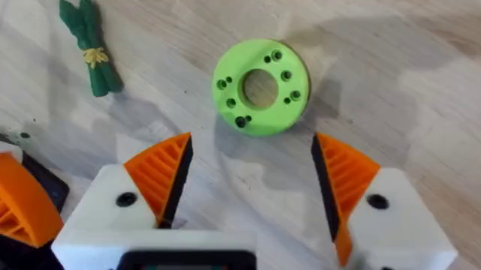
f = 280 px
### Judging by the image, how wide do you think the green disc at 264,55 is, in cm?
8.8

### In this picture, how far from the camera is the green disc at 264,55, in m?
0.239

